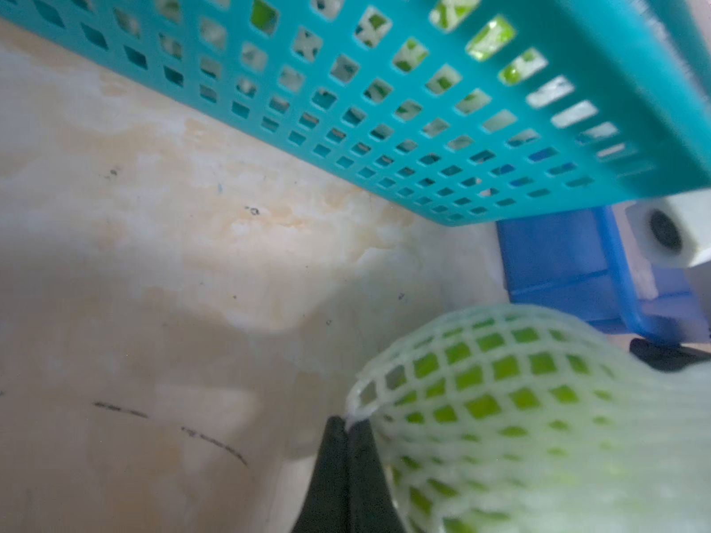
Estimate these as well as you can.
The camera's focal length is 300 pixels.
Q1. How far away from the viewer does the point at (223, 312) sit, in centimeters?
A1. The point at (223, 312) sits about 10.2 centimeters away.

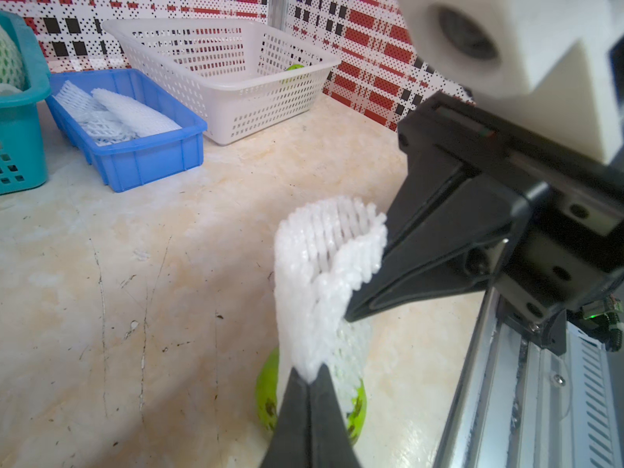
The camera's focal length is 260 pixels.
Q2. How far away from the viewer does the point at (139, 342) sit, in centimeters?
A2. The point at (139, 342) sits about 21.4 centimeters away.

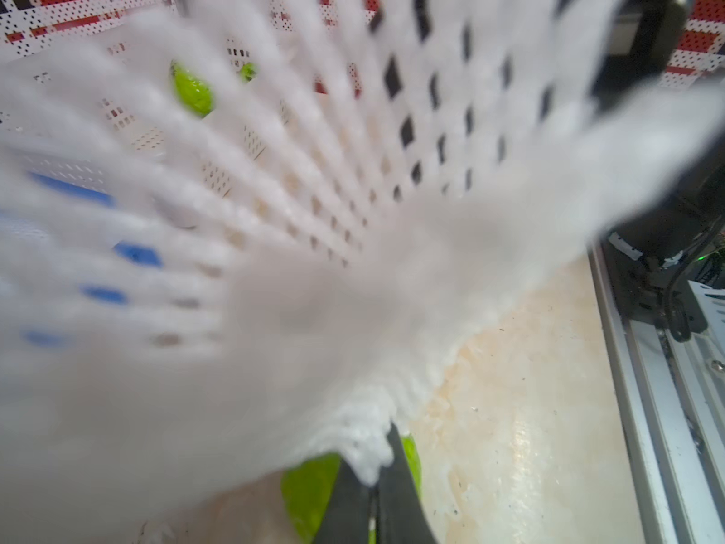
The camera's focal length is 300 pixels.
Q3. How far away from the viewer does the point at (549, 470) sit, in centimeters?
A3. The point at (549, 470) sits about 20.7 centimeters away.

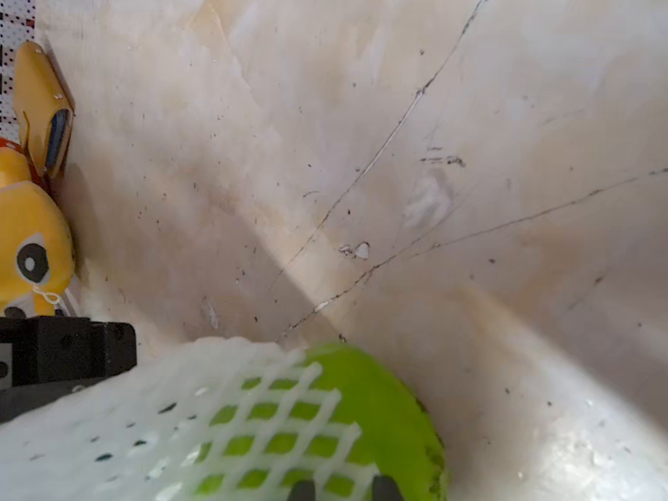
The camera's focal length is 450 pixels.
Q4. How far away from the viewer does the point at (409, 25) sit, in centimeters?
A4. The point at (409, 25) sits about 15.0 centimeters away.

